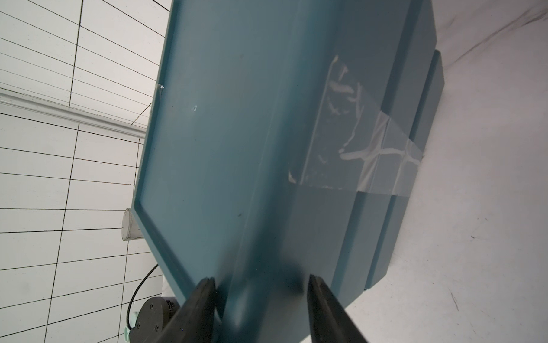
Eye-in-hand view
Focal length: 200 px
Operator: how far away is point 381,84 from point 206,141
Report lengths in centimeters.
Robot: 10.0
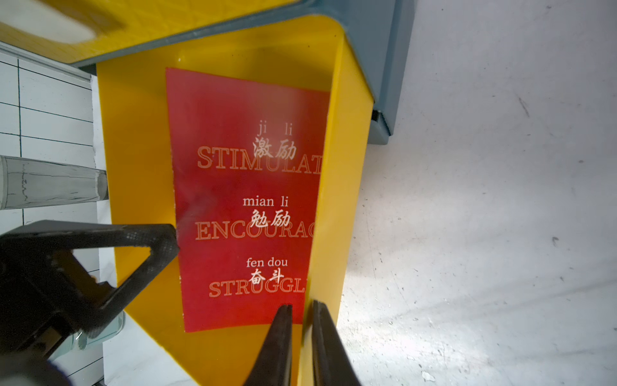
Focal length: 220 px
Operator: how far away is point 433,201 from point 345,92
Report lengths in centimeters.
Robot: 13.6
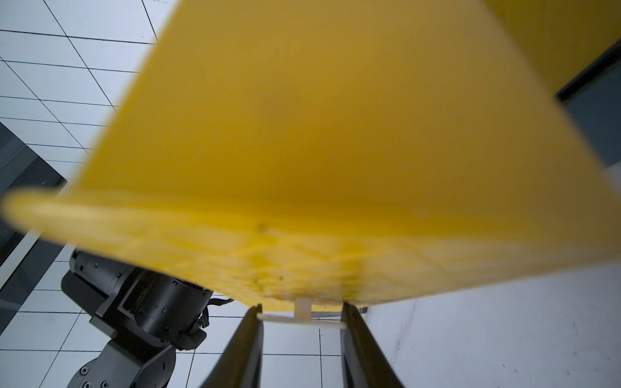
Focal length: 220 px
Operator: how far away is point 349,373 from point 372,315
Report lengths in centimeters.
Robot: 49.8
